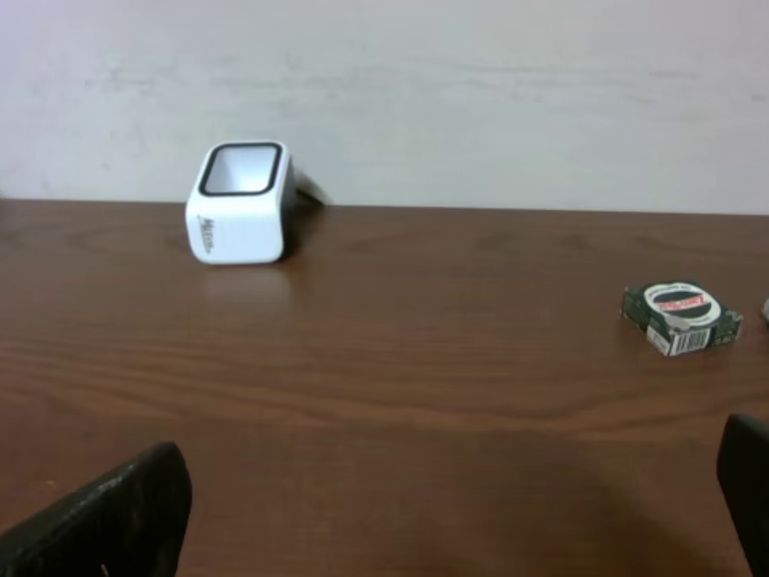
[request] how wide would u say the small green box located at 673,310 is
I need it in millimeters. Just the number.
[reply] 68
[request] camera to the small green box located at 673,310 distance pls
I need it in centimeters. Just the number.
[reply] 38.8
